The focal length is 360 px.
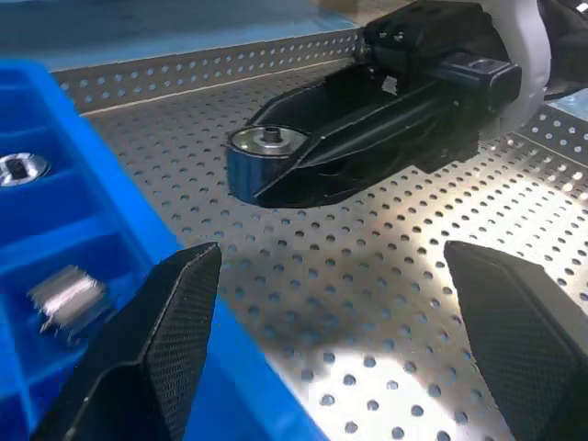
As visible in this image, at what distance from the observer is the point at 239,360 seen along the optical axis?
0.384 ft

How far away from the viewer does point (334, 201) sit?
0.451 ft

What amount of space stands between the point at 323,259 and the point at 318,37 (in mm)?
348

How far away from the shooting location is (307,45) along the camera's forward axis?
18.20 inches

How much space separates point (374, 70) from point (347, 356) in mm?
146

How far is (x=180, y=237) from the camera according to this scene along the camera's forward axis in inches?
9.60

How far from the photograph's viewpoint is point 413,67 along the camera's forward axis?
14.1 cm

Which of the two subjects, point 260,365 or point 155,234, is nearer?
point 260,365

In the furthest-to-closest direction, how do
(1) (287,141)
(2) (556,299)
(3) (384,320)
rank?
1. (3) (384,320)
2. (1) (287,141)
3. (2) (556,299)

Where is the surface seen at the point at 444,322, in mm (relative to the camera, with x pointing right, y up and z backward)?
(89, -61, -216)

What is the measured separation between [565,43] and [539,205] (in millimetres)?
213

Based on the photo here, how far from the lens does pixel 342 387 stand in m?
0.181

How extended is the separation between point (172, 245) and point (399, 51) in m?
0.124

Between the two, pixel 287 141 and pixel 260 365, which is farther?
pixel 287 141

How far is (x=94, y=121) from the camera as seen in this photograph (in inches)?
13.19

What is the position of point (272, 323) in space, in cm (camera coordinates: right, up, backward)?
(-1.4, -5.8, -20.3)

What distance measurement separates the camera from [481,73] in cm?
12.6

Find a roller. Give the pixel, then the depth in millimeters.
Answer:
[265, 157], 135 millimeters
